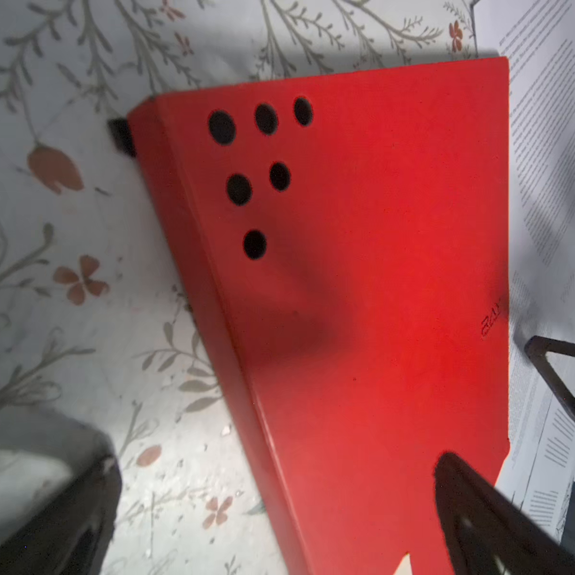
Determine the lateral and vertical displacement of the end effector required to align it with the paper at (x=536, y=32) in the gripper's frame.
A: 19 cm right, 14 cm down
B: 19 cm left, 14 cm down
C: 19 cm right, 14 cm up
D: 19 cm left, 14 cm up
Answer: C: 19 cm right, 14 cm up
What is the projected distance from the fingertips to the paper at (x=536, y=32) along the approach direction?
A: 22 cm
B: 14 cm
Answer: A: 22 cm
